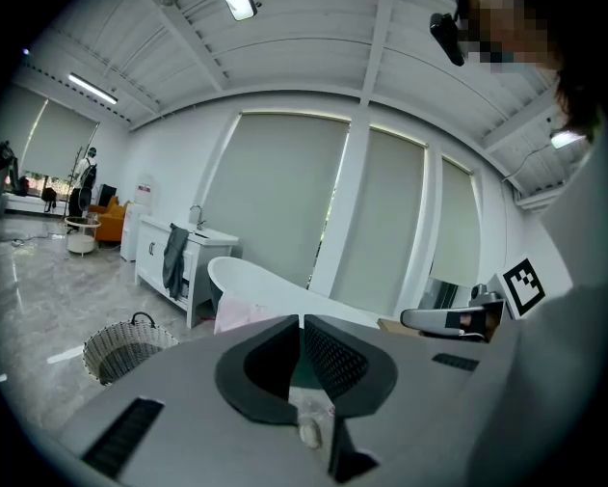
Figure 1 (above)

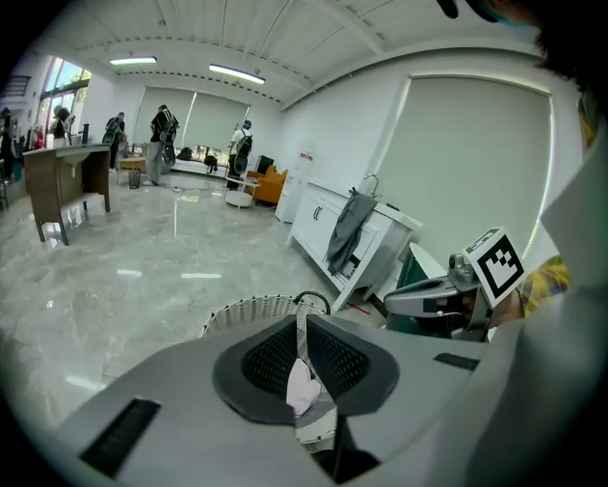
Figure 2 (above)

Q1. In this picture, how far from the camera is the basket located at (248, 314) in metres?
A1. Roughly 0.43m.

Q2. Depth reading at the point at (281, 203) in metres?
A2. Roughly 2.41m.

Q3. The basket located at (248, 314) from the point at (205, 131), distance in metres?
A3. Roughly 5.39m in a straight line.

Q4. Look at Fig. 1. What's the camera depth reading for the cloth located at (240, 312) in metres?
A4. It's 0.61m away.

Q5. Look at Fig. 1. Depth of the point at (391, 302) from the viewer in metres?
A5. Around 1.38m.

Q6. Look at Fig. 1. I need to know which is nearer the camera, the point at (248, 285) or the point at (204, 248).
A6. The point at (204, 248).

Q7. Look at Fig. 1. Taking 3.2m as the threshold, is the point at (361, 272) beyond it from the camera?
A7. no

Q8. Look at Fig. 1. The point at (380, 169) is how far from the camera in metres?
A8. Maybe 1.43m.

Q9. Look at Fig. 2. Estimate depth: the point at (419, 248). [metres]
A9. I'd say 0.77m.

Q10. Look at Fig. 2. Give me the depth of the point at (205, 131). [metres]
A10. About 3.25m.

